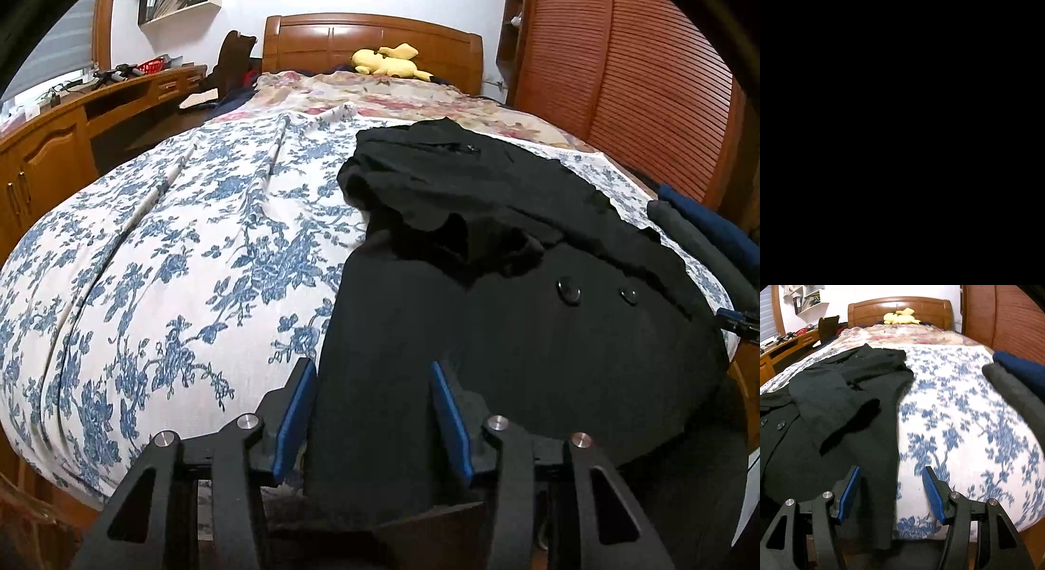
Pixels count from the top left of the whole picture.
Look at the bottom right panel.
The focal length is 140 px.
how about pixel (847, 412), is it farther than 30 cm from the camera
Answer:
Nope.
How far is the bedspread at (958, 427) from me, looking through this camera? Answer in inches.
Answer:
That's 7 in.
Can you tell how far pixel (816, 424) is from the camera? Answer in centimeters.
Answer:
About 15 cm.
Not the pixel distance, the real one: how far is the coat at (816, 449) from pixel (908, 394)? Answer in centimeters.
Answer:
Straight line: 17 cm.
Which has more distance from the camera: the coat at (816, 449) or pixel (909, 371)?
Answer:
Pixel (909, 371) is further.
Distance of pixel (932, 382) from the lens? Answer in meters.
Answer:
The camera is 0.29 m from pixel (932, 382).
